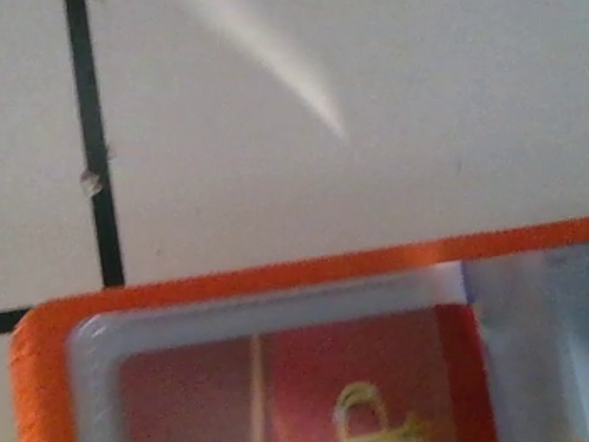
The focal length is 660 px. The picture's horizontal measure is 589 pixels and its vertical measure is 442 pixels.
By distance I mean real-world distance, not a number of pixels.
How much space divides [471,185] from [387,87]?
2.3cm

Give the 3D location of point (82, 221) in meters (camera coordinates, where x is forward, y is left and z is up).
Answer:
(0.109, 0.036, 0.000)

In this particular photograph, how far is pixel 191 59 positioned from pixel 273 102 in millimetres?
16

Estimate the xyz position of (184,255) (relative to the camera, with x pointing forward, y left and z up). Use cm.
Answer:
(11.1, 1.9, -0.6)

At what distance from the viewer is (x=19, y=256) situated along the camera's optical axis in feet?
0.348

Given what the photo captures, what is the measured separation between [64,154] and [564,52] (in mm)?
92

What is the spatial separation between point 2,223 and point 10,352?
22mm

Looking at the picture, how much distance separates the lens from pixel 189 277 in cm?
11.1

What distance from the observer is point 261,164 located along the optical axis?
115 millimetres

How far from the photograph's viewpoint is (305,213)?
0.379ft

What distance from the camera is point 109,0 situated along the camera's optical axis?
11.4 centimetres

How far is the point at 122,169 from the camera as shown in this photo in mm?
111

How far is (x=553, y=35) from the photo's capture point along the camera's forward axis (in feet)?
0.419

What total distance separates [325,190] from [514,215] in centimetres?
3.4

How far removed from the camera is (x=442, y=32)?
124 mm

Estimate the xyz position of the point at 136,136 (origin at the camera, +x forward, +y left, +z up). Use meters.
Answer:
(0.112, 0.027, 0.015)

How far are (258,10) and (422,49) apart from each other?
0.100ft

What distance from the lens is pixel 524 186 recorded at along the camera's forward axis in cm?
12.3
